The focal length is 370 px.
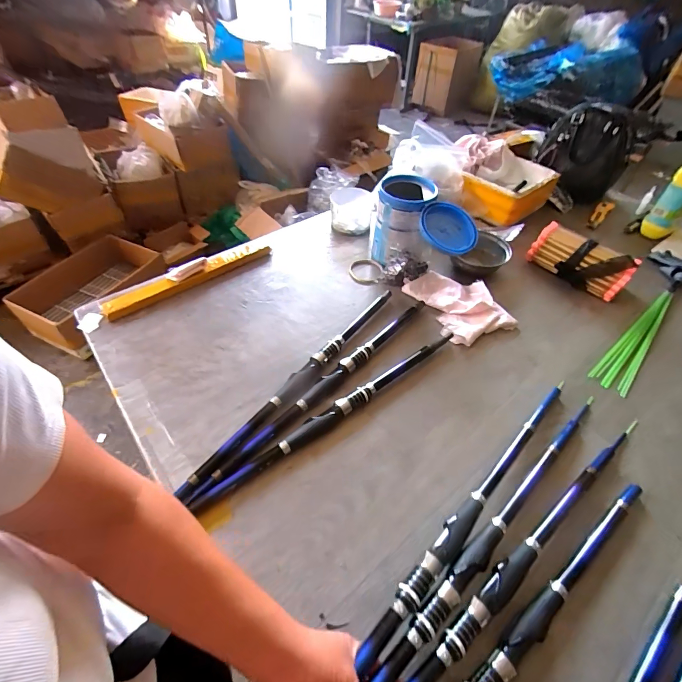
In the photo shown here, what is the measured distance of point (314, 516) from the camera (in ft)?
1.689

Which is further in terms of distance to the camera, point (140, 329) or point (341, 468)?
point (140, 329)

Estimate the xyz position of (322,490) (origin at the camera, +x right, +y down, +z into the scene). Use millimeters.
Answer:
(-28, 219, 541)

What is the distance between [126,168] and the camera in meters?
1.775

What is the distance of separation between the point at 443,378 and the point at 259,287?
1.440ft

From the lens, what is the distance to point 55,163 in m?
1.522

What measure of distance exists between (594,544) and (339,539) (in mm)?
338

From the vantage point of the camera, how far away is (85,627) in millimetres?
287

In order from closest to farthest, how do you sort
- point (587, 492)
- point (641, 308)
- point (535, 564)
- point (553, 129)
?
point (535, 564) < point (587, 492) < point (641, 308) < point (553, 129)

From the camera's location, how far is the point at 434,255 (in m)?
0.843

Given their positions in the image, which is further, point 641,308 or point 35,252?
point 35,252

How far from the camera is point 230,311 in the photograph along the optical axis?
2.546 feet

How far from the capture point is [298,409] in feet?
1.986

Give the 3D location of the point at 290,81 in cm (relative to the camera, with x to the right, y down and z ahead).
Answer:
(-29.4, -149.7, 212.7)

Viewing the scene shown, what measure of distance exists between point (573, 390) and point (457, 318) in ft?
0.802

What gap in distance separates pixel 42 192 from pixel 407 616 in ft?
6.468

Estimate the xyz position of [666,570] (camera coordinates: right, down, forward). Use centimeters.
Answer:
(42.1, 29.7, 48.1)

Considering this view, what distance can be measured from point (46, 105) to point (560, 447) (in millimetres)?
2600

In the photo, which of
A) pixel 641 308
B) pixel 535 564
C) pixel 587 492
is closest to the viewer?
pixel 535 564

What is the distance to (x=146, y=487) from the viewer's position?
0.323 metres

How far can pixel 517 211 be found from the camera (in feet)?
3.216

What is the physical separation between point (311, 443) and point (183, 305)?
42.2 cm

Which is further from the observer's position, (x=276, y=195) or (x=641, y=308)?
(x=276, y=195)
